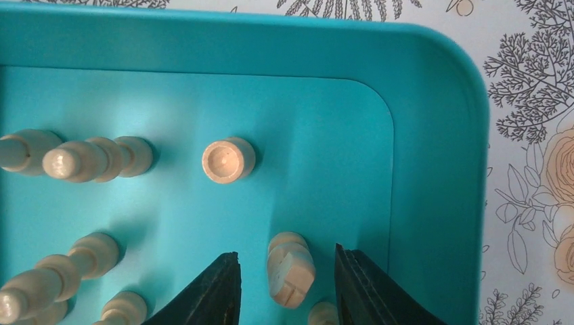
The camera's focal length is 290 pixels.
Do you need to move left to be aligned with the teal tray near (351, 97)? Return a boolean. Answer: false
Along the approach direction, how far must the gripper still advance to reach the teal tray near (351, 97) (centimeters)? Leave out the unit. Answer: 4.9
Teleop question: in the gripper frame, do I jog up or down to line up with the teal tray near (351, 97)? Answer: up
